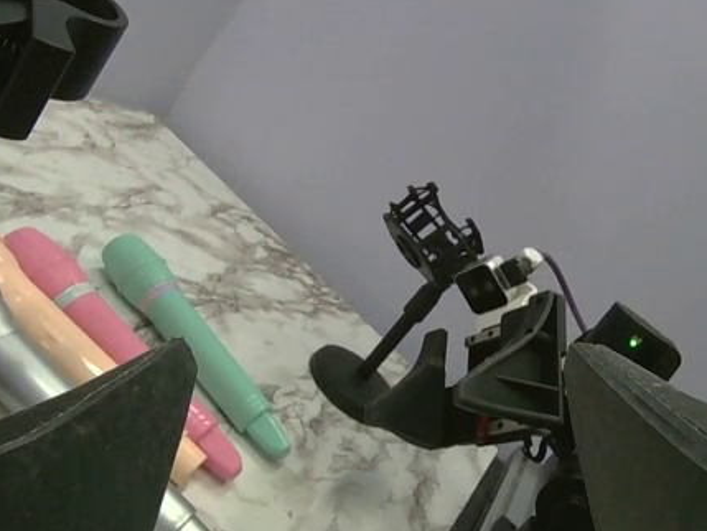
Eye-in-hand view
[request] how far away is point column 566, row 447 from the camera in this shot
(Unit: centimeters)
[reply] about 53.4 cm
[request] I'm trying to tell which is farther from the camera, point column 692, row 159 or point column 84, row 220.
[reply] point column 692, row 159
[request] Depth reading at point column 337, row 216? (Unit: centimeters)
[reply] about 95.8 cm
